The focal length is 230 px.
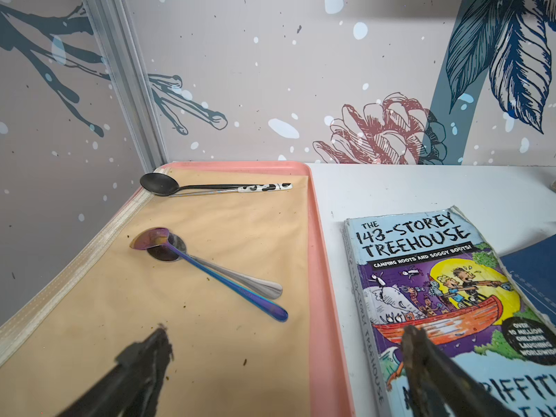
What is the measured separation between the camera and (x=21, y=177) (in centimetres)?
28.5

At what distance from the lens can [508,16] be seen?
36.6cm

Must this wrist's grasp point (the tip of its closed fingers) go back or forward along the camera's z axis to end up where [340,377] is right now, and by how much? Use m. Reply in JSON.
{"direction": "forward", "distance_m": 0.085}

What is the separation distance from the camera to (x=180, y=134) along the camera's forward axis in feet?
1.66

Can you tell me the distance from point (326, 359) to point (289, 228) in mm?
151

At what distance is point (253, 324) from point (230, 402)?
5.6 centimetres

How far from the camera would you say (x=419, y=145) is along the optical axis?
0.48 metres

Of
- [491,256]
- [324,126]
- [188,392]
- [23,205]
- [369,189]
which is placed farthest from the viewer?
[324,126]

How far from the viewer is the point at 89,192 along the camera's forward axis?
14.83 inches

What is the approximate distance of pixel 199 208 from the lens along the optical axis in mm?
360

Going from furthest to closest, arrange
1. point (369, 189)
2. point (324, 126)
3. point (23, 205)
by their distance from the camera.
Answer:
point (324, 126), point (369, 189), point (23, 205)

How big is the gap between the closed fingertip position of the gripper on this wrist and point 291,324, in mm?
130

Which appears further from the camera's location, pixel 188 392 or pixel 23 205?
pixel 23 205

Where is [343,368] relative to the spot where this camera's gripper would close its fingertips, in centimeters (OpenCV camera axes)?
(4.9, 6.6, 8.5)

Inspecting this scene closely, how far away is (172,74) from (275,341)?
46.7 cm

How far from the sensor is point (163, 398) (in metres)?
0.18

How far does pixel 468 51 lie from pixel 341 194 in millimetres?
326

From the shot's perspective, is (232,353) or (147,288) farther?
(147,288)

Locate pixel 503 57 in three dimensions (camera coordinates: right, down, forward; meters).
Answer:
(0.393, -0.247, 0.395)

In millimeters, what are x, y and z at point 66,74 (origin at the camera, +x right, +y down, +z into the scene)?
(-301, -178, 335)

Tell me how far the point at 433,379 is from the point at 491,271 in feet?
0.67

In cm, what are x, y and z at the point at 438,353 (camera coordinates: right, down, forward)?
(5.3, 4.5, 7.6)

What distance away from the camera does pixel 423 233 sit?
0.26 metres

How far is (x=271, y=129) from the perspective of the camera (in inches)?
19.18

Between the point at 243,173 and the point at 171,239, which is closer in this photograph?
the point at 171,239

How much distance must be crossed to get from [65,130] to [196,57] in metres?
0.24

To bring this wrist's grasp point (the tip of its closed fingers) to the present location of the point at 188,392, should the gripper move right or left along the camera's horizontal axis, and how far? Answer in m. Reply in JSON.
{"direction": "left", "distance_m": 0.069}
